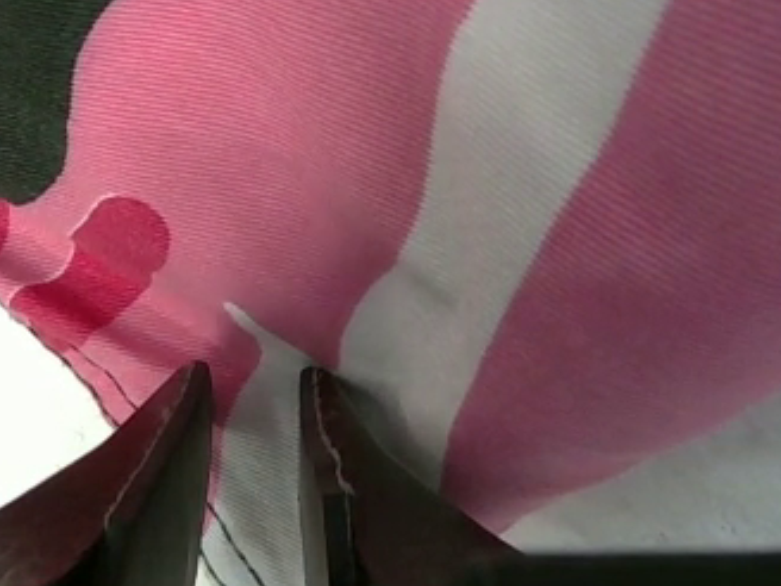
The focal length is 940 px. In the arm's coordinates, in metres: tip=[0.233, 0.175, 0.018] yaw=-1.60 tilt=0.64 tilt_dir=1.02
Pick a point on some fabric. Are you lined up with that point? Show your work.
Fabric: at (555, 70)
Going straight down, the gripper lands at: (260, 385)
Gap right in the picture ≈ 0.042 m
Gap up in the picture ≈ 0.065 m
Picture right, in the arm's axes = (cos(yaw), sin(yaw)) = (cos(-1.60), sin(-1.60)) = (-0.029, -1.000)
Picture up, in the arm's axes = (-sin(yaw), cos(yaw)) = (1.000, -0.029)
Move = gap right · picture right + gap up · picture up = 0.042 · (-0.029, -1.000) + 0.065 · (1.000, -0.029) = (0.064, -0.044) m
Goal = tip + move = (0.233, 0.175) + (0.064, -0.044) = (0.297, 0.131) m
Distance to move = √(0.064² + (-0.044)²) = 0.078 m
Lined up (within 0.02 m)? 0.078 ≥ 0.02, so no
